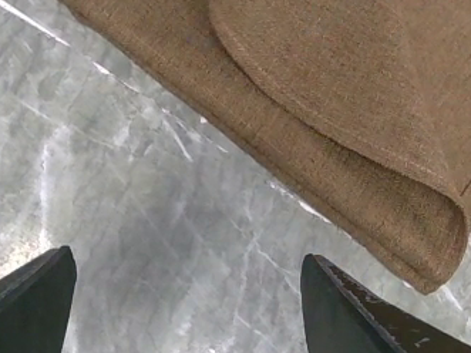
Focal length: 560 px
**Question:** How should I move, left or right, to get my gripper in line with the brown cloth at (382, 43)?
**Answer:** I'm going with right.

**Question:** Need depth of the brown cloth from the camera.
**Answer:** It's roughly 29.5 cm from the lens.

